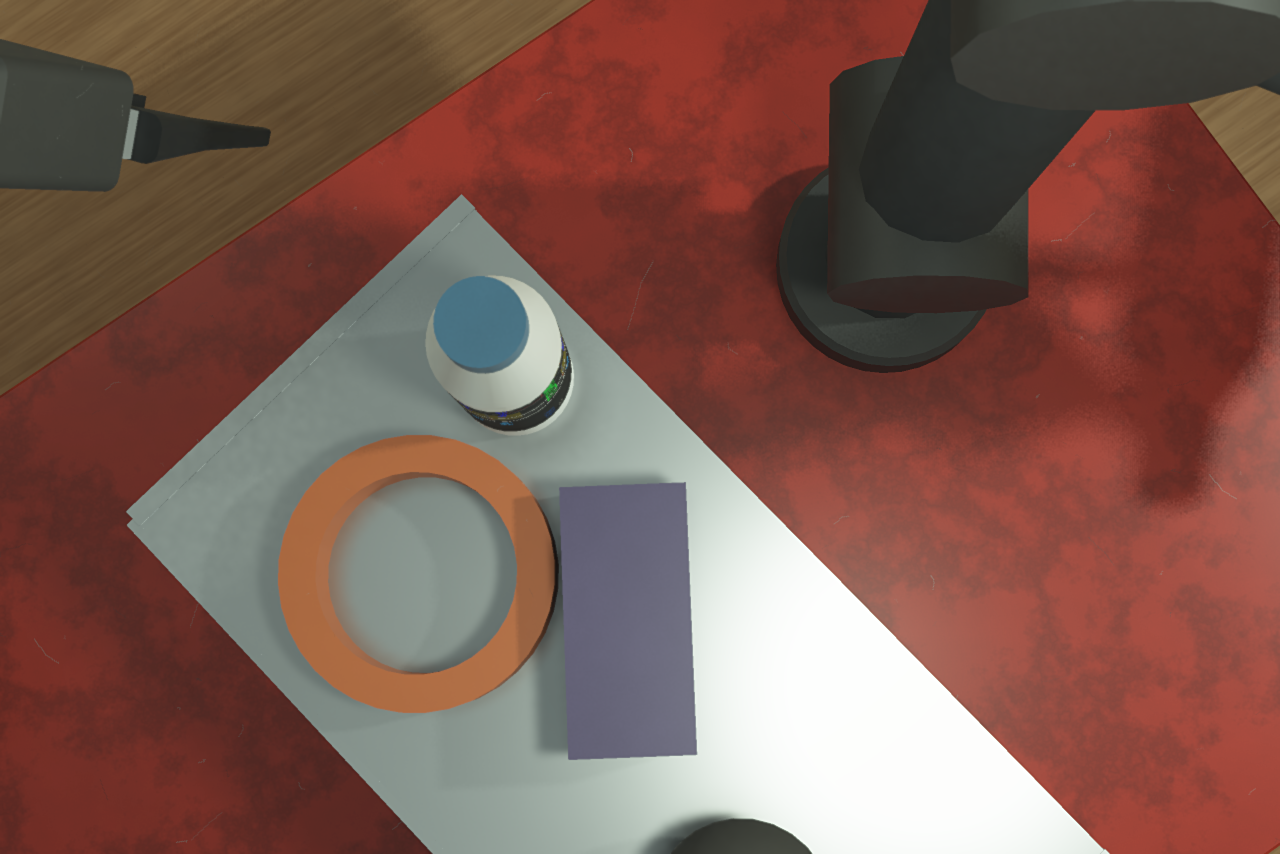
ok so the block at (627, 621) and point (1091, 221), which one is further away from the camera in this shot
Format: JSON
Answer:
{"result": "point (1091, 221)"}
ok so point (410, 611) and the bottle at (500, 354), which one is further away from the camera in this shot
Format: JSON
Answer:
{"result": "point (410, 611)"}
ok so point (1082, 96) and point (236, 559), which one is further away from the camera in this shot
Format: JSON
Answer:
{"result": "point (236, 559)"}
ok so point (641, 532) and point (1221, 16), which one is further away from the camera in this shot
Format: JSON
Answer:
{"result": "point (641, 532)"}
